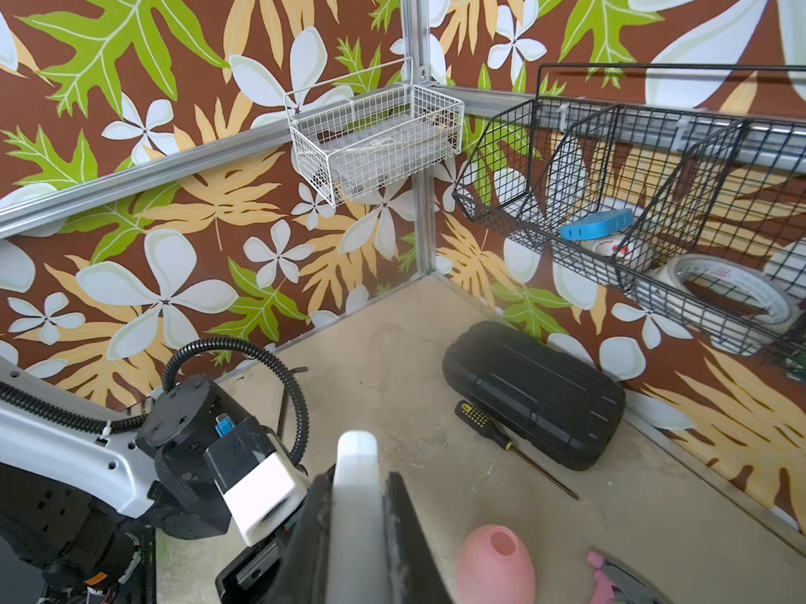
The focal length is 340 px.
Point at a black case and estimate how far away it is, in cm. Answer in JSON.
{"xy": [535, 388], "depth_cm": 51.3}
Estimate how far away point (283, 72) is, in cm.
56.8
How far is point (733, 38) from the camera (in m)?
0.305
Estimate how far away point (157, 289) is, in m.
0.638
